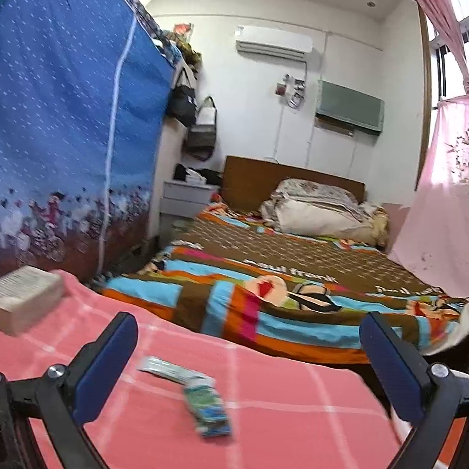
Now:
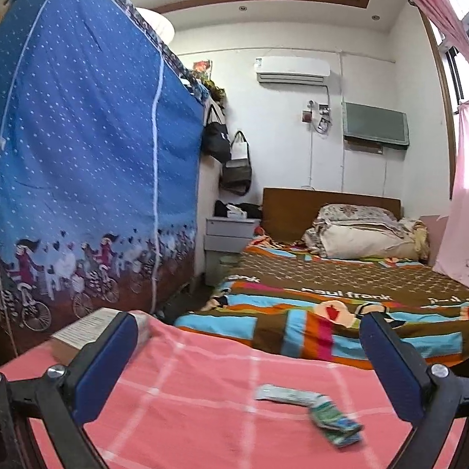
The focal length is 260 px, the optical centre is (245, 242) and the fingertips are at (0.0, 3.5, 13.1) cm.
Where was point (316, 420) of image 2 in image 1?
[186, 403]
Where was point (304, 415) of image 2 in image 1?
[179, 395]
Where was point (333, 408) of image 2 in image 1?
[209, 394]
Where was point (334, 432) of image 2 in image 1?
[199, 419]
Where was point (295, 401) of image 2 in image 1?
[175, 378]
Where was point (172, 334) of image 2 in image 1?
[81, 294]
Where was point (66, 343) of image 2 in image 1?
out of view
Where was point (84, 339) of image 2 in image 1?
[2, 296]
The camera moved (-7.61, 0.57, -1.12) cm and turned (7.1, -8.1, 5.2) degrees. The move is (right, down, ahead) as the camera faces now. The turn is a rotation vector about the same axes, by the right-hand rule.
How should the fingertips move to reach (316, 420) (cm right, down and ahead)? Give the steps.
Match in image 1: (186, 403)
Lens distortion: too large to triangulate
Depth ≈ 19.4 cm
Right of the camera ≈ 6.6 cm
Down from the camera ≈ 16.6 cm
Offset = (right, down, depth) − fingertips = (6.6, 16.6, 19.4) − (0.0, 3.5, 13.1) = (6.6, 13.1, 6.3) cm
If I closed now, would that point be between the fingertips? no
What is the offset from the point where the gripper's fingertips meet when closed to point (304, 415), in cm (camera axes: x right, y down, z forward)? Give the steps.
Match in image 1: (179, 395)
Lens distortion: too large to triangulate
Depth ≈ 20.9 cm
Right of the camera ≈ 5.7 cm
Down from the camera ≈ 17.0 cm
Offset = (right, down, depth) − fingertips = (5.7, 17.0, 20.9) − (0.0, 3.5, 13.1) = (5.7, 13.5, 7.8) cm
If I closed now, would that point be between the fingertips? no
